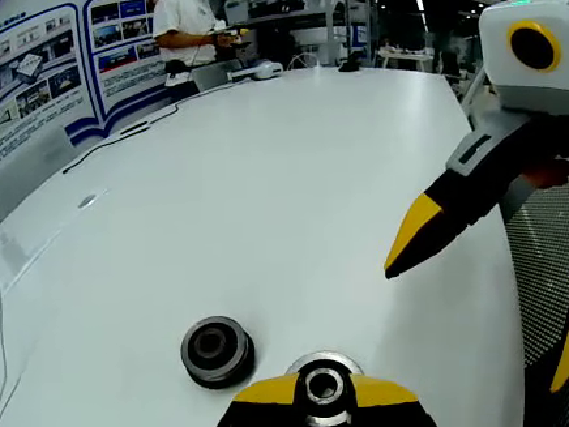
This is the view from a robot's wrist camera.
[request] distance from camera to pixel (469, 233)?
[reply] 20.8 cm
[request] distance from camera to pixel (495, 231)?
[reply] 20.3 cm
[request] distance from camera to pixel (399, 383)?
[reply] 12.1 cm
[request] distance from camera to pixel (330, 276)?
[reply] 19.6 cm
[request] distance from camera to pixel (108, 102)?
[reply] 184.2 cm
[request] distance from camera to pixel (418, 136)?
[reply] 40.2 cm
